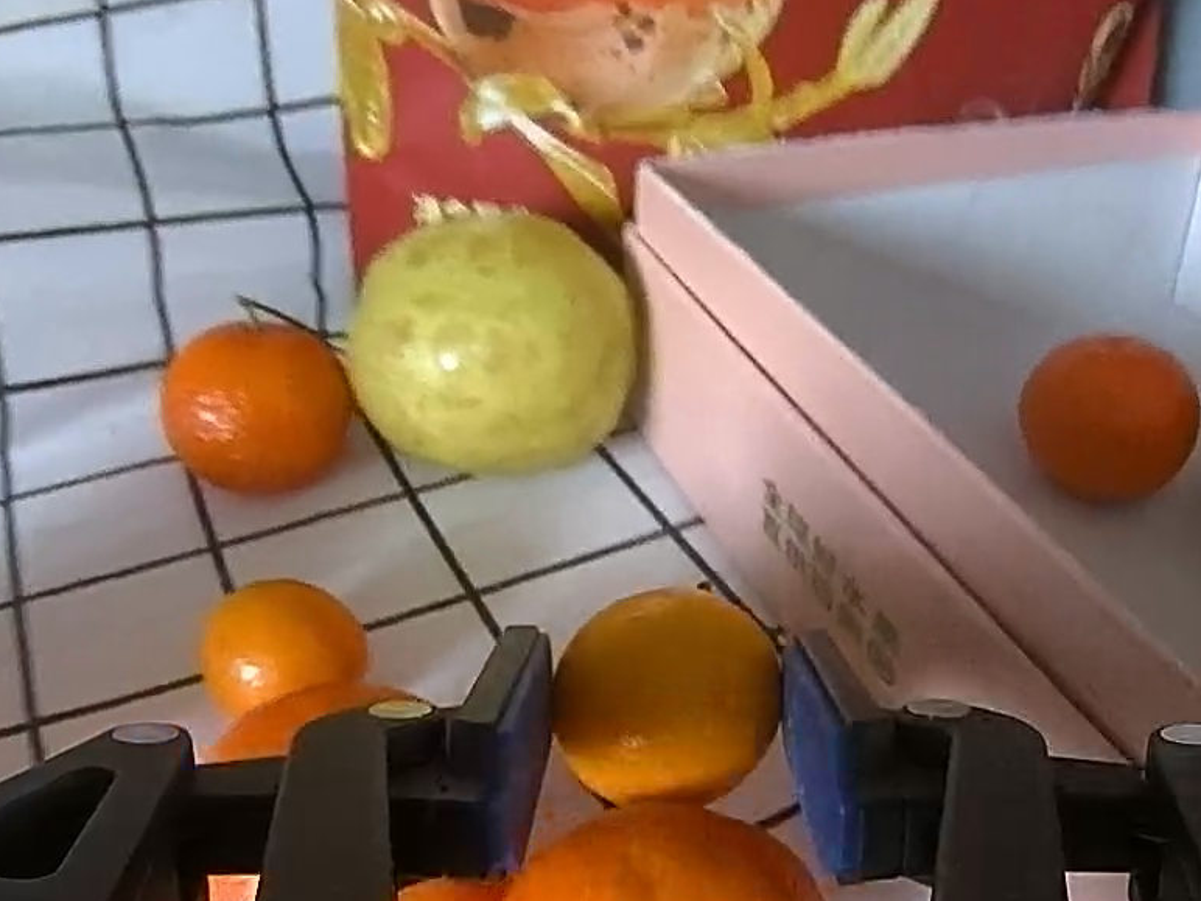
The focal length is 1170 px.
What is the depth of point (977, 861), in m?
0.076
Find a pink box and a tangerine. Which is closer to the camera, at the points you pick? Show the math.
Pink box: pixel (778, 408), depth ≈ 21.6 cm
Tangerine: pixel (251, 394), depth ≈ 25.1 cm
Depths: 21.6 < 25.1
Answer: pink box
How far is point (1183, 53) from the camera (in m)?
0.376
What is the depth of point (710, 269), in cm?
23.6
